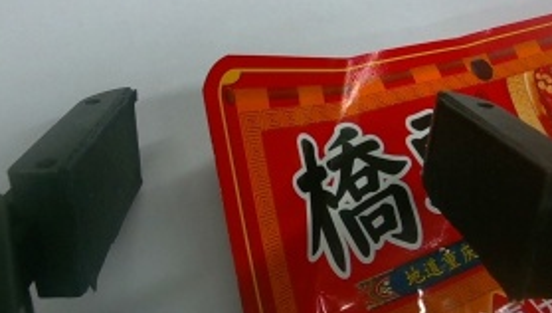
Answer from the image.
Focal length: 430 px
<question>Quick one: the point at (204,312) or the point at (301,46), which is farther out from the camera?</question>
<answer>the point at (301,46)</answer>
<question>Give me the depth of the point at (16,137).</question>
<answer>99 mm</answer>
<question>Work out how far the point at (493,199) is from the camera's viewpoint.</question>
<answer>81 mm</answer>
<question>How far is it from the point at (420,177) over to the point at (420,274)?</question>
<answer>24 mm</answer>
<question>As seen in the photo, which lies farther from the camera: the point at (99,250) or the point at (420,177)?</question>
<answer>the point at (420,177)</answer>
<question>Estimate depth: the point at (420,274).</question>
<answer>102 mm</answer>
